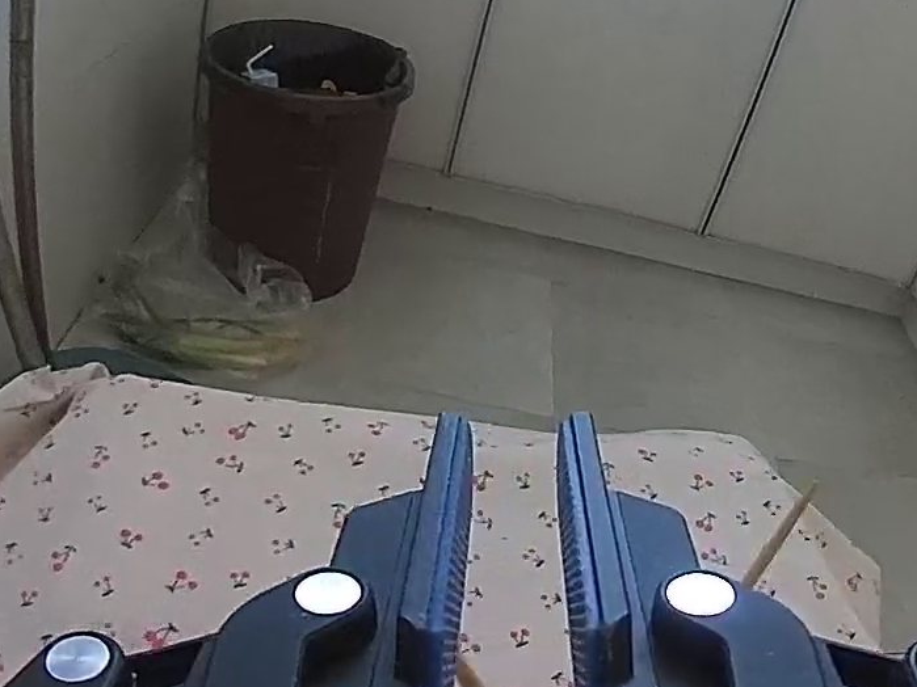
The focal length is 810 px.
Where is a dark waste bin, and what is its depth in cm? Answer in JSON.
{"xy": [297, 157], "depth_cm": 87.0}
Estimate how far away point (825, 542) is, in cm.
53.1
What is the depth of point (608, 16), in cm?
106.3
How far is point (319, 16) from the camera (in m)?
1.067
